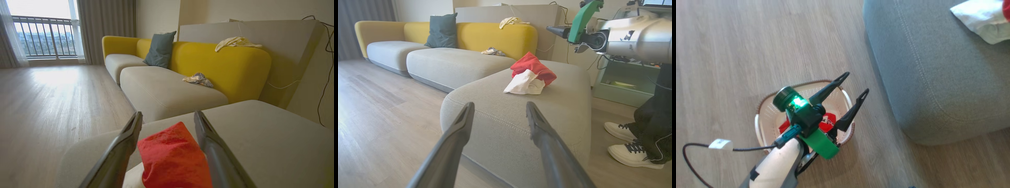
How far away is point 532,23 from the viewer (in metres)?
1.483

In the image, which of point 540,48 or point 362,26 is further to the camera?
point 362,26

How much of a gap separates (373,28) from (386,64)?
921 millimetres

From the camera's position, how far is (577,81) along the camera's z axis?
2.418 ft

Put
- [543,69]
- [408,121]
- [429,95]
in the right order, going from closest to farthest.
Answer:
[543,69]
[408,121]
[429,95]

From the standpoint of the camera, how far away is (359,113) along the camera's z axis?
0.924m

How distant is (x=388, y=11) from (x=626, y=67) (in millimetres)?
4318

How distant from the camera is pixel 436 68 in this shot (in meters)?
1.172

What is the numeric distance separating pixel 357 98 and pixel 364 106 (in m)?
0.230

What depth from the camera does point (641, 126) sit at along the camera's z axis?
0.727 m

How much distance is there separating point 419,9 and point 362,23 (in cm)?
93.2

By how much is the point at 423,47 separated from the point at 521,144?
1.750 metres

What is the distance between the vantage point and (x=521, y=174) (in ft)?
1.340

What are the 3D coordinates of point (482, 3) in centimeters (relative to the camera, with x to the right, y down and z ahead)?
(-35.4, -142.0, 203.0)

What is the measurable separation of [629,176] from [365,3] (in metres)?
4.346

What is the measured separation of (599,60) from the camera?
1510 millimetres

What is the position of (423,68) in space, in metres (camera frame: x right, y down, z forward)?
(-0.792, -0.245, 1.278)

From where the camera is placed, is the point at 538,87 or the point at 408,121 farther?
the point at 408,121

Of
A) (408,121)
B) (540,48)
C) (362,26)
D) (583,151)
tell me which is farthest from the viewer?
(362,26)

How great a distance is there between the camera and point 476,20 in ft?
5.953

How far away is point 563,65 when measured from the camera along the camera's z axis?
1.061 metres

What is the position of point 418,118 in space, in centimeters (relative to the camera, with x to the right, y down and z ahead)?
(-61.5, 17.5, 93.2)

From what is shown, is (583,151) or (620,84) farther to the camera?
(620,84)
